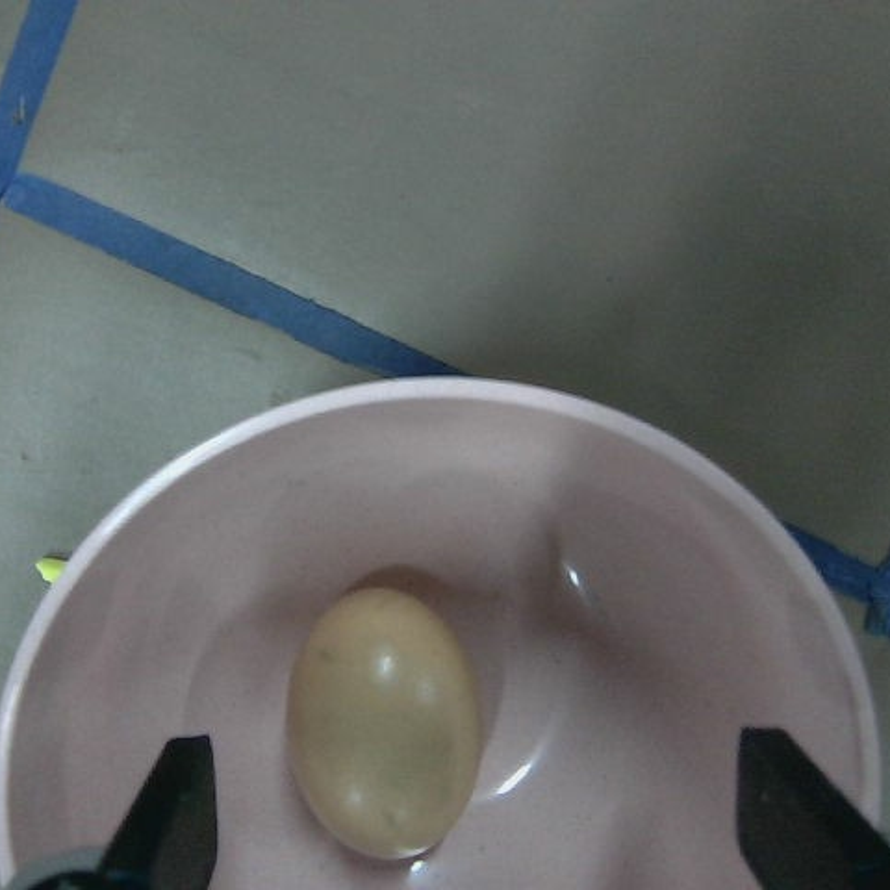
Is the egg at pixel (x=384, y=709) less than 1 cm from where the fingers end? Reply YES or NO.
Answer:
NO
